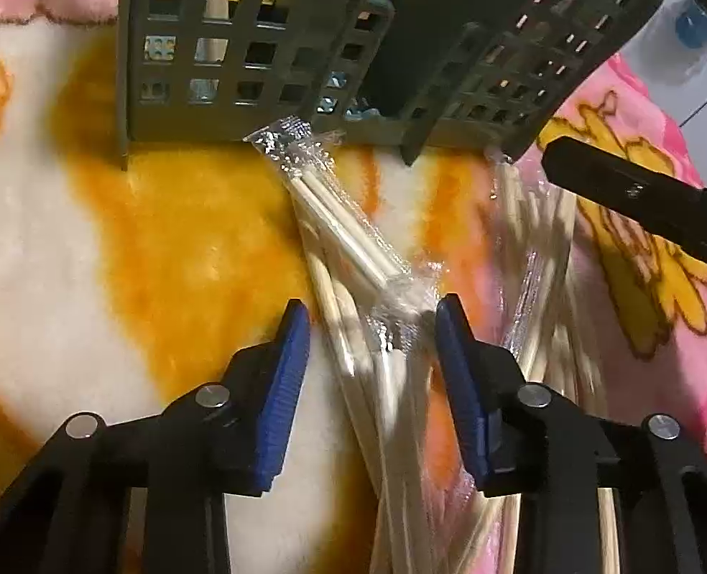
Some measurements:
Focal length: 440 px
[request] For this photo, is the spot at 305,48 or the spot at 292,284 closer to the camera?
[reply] The spot at 305,48.
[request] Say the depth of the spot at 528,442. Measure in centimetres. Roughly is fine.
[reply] ~7 cm.
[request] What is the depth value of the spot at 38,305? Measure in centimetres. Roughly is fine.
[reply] ~10 cm.
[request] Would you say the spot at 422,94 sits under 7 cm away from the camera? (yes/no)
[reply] No.
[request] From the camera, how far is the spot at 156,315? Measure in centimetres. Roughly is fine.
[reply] ~11 cm.
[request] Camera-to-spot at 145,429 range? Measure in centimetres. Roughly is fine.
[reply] ~8 cm.
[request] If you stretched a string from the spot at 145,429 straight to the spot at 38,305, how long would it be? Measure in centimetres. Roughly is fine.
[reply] ~5 cm.
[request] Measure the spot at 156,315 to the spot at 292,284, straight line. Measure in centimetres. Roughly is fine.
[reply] ~4 cm.
